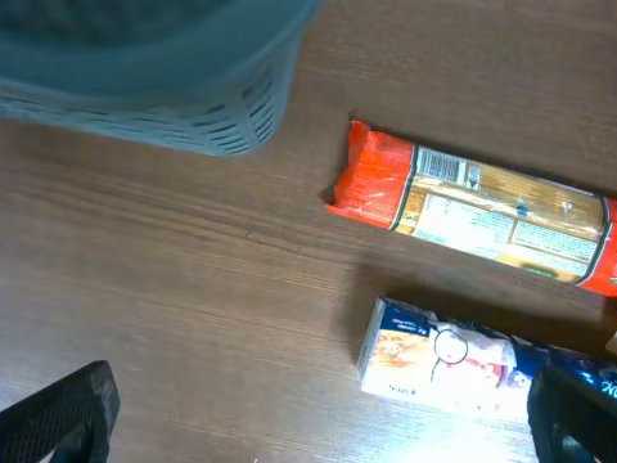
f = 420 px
[INFO] distance camera to the point at x=527, y=270: 389 mm
[INFO] the point at x=12, y=139 depth from viewpoint: 405 mm
[INFO] proximity winner the point at x=409, y=31 vs the point at x=545, y=444: the point at x=545, y=444
[INFO] line length the point at x=562, y=28 to the point at x=545, y=444: 454 mm
[INFO] sensor-to-point at x=548, y=207 distance: 362 mm
